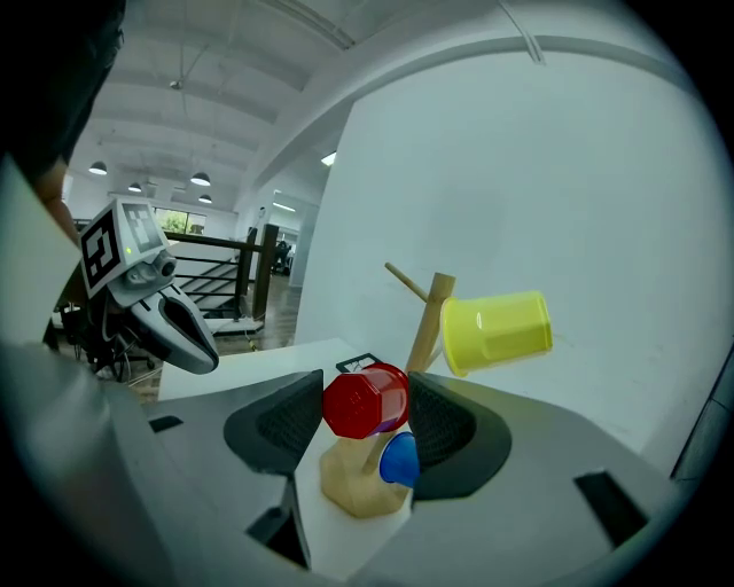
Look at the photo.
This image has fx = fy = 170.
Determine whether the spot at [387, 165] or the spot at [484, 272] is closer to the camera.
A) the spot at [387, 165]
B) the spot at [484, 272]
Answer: B) the spot at [484, 272]
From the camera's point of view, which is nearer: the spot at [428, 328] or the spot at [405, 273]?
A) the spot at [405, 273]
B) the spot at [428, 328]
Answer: B) the spot at [428, 328]
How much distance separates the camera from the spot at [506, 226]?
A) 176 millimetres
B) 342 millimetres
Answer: B) 342 millimetres
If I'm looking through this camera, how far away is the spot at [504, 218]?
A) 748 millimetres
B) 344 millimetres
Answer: B) 344 millimetres
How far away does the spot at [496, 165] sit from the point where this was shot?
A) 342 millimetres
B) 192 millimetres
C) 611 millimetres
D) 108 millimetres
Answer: A) 342 millimetres
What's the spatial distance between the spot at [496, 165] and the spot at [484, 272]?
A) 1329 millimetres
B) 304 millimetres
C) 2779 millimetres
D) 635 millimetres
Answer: B) 304 millimetres
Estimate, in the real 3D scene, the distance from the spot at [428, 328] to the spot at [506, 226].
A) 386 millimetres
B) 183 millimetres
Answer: A) 386 millimetres
